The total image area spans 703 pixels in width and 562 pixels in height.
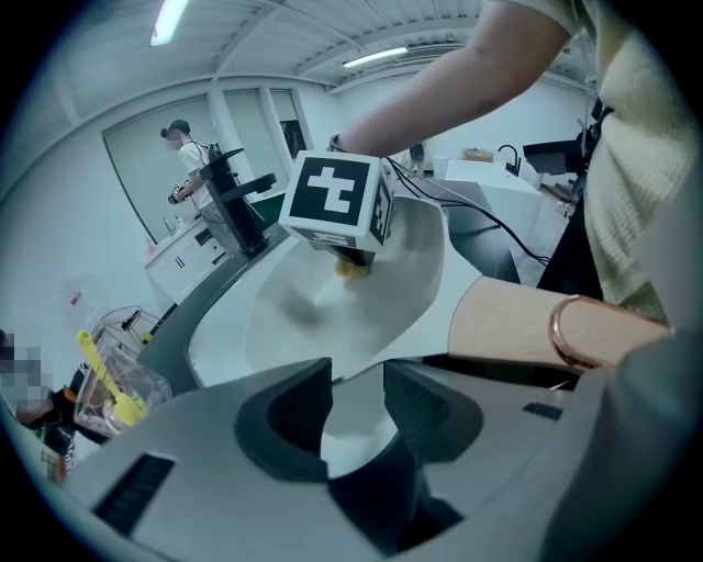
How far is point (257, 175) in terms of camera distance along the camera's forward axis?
2368 millimetres

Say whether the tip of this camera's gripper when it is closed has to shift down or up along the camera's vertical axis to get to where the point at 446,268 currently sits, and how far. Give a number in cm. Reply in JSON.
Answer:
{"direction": "up", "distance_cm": 6.1}

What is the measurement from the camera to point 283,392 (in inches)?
2.15

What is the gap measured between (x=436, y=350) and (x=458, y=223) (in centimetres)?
23.4

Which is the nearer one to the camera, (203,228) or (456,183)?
(456,183)

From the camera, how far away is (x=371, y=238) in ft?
0.398

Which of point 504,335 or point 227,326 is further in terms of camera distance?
point 227,326

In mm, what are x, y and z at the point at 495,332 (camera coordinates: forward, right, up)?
(69, 73, -28)

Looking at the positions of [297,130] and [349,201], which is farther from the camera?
[297,130]

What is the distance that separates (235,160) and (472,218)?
318.4 cm

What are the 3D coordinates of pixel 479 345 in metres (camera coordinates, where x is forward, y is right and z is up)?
(0.071, 0.064, -0.034)

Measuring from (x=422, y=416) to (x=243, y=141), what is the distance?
3543mm

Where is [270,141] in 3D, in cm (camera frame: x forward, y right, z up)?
(234.4, -156.0, 255.8)

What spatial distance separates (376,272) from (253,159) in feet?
10.876

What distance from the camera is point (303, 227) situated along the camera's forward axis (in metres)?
0.111

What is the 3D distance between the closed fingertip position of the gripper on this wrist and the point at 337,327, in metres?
0.143

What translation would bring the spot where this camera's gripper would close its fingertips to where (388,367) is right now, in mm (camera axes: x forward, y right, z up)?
(-21, 11, 2)

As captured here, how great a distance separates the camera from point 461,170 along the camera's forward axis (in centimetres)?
131.8

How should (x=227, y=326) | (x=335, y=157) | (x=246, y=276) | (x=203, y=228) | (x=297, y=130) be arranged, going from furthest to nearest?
(x=297, y=130) > (x=203, y=228) > (x=246, y=276) > (x=227, y=326) > (x=335, y=157)

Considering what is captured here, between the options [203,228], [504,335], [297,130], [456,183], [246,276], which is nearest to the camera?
[504,335]

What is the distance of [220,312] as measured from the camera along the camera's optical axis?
0.215 meters

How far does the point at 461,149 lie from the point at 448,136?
0.371 metres

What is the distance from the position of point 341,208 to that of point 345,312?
0.183 m

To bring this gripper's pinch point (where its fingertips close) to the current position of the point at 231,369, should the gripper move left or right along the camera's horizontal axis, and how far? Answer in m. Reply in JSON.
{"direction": "left", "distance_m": 0.156}

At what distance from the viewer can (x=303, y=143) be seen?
3.008 m

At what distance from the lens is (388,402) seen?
0.293 ft

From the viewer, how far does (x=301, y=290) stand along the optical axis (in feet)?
1.030
